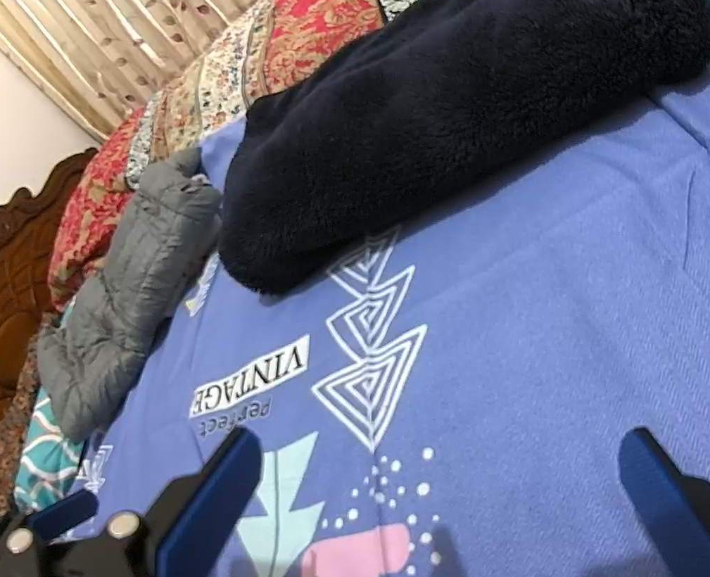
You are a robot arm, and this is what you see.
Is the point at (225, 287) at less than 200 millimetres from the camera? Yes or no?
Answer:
No.
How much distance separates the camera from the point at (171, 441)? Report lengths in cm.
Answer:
About 42.6 centimetres.
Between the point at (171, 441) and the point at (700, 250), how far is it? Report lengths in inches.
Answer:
About 19.4 inches.
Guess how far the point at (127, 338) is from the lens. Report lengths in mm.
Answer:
About 617 millimetres.
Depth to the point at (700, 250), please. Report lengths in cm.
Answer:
About 15.9 centimetres.
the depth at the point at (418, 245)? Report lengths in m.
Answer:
About 0.327 metres.
